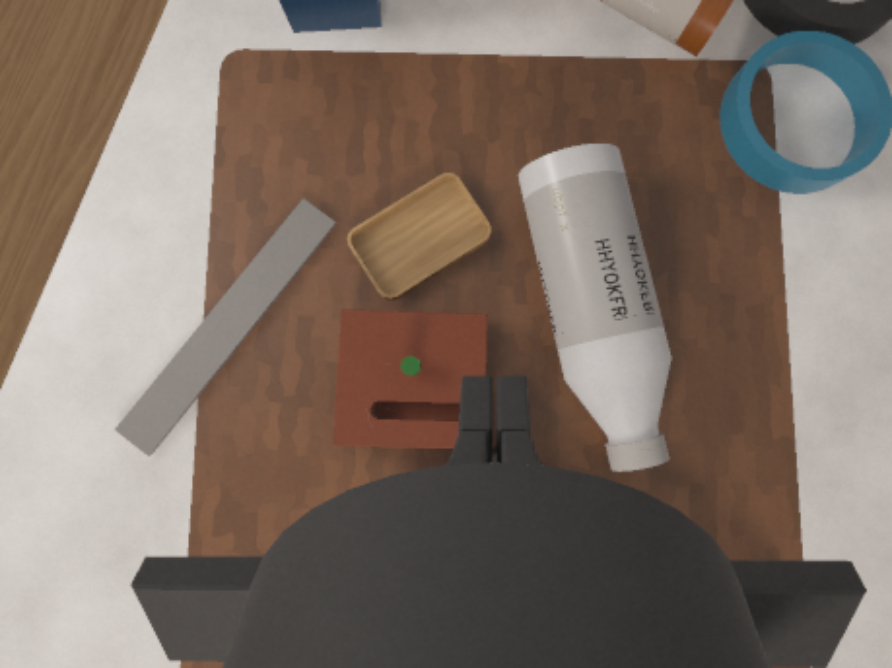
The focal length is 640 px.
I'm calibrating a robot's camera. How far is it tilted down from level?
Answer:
85 deg
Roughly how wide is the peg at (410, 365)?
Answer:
0.9 cm
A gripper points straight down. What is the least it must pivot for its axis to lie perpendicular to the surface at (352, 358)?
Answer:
0 deg
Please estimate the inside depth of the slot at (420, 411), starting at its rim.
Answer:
1.3 cm
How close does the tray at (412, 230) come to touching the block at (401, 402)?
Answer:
1.0 cm
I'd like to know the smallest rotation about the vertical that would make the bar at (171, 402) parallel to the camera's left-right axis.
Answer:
53 deg
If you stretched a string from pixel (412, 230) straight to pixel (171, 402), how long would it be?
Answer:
16.2 cm
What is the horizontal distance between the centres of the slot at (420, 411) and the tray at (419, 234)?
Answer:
9.8 cm
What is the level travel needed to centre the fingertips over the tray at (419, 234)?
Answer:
9.6 cm
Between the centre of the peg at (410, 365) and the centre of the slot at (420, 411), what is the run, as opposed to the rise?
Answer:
2.3 cm
